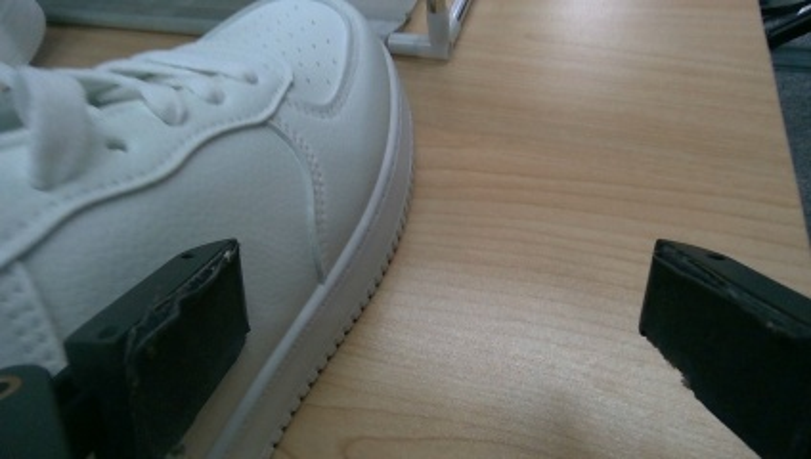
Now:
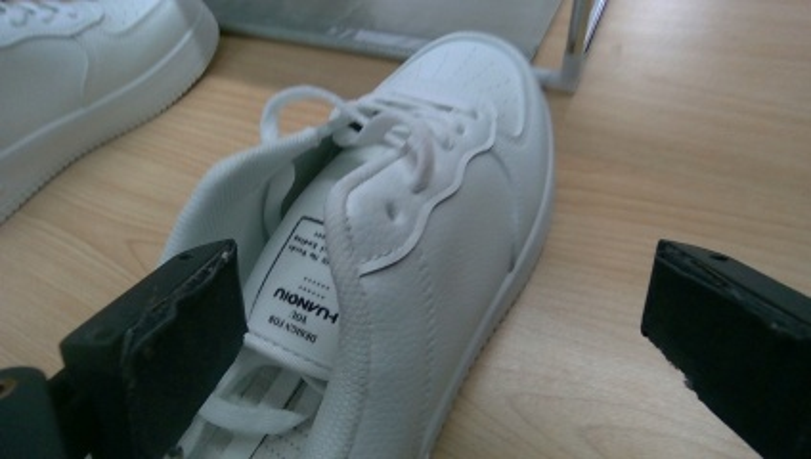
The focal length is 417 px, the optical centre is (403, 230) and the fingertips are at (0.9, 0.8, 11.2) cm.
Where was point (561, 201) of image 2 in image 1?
[423, 186]
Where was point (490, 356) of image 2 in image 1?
[329, 393]
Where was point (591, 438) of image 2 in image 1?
out of view
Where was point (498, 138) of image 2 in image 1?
[285, 108]
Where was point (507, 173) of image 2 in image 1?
[299, 152]
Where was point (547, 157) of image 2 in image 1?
[387, 132]
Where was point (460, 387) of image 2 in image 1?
[278, 436]
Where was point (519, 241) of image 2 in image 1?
[324, 244]
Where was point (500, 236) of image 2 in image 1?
[285, 238]
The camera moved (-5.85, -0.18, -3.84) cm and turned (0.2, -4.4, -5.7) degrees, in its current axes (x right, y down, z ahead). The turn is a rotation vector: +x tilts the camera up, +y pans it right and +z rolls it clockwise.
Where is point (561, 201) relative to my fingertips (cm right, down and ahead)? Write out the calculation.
Match in image 1: (423, 186)
Lens distortion: small
With the camera's turn undone = (423, 186) rotated by (-0.2, 4.4, 5.7) degrees = (459, 191)
Shift in x = 459 - 561 = -102 px
Pixels from centre = 459 - 403 = 56 px
Depth = (focal length · move right - pixels from centre · move ahead) / shift = (417 · (-5.85) - 56 · (-3.84)) / (-102) = (-2439.45 - (-215.04)) / (-102) = -2224.41 / (-102) = 21.8 cm
Right of the camera = (x - centre x) · depth / focal length = (561 - 403) · 21.8 / 417 = 8.3 cm
Down from the camera = (y - centre y) · depth / focal length = (201 - 230) · 21.8 / 417 = -1.5 cm
Offset = (right, down, depth) - fingertips = (8.3, -1.5, 21.8) - (0.9, 0.8, 11.2) = (7.4, -2.3, 10.6) cm
Would closing now pinch that exact spot? no
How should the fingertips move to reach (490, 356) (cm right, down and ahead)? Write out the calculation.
Match in image 1: (329, 393)
Lens distortion: small
With the camera's turn undone = (329, 393) rotated by (-0.2, 4.4, 5.7) degrees = (346, 386)
Shift in x = 346 - 490 = -144 px
Pixels from centre = 346 - 403 = -57 px
Depth = (focal length · move right - pixels from centre · move ahead) / shift = (417 · (-5.85) - (-57) · (-3.84)) / (-144) = (-2439.45 - 218.88) / (-144) = -2658.33 / (-144) = 18.5 cm
Right of the camera = (x - centre x) · depth / focal length = (490 - 403) · 18.5 / 417 = 3.9 cm
Down from the camera = (y - centre y) · depth / focal length = (356 - 230) · 18.5 / 417 = 5.6 cm
Offset = (right, down, depth) - fingertips = (3.9, 5.6, 18.5) - (0.9, 0.8, 11.2) = (3.0, 4.8, 7.3) cm
Would closing now pinch that exact spot? no
